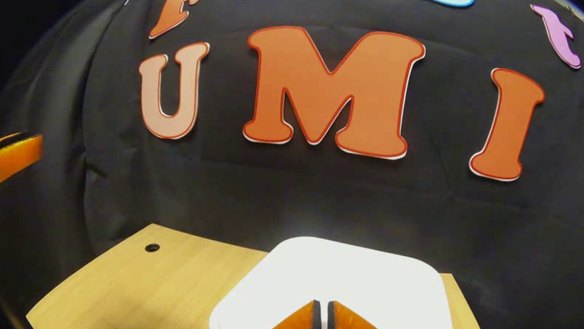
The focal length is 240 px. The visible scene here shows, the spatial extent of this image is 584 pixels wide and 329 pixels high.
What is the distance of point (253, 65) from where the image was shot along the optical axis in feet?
1.58

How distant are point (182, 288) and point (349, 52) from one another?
0.68 meters

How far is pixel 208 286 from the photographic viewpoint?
48.4 cm

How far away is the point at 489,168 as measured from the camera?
39.5 cm

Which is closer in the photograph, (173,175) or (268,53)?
(268,53)

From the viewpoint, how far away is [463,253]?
1.483 ft

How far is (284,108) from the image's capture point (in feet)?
1.59

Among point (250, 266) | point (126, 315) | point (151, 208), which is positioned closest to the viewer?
point (126, 315)

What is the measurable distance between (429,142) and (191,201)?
618mm

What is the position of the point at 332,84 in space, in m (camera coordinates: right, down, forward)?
(0.073, -0.180, 0.444)

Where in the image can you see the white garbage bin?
(363,277)

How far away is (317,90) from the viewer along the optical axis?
456mm

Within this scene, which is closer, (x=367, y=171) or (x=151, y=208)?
(x=367, y=171)

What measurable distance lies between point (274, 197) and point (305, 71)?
31.9 cm

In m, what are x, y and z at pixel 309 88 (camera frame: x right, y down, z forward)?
(0.030, -0.173, 0.460)

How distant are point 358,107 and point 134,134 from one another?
65.3 cm

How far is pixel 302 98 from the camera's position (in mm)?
468

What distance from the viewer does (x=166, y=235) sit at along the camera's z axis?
2.344ft
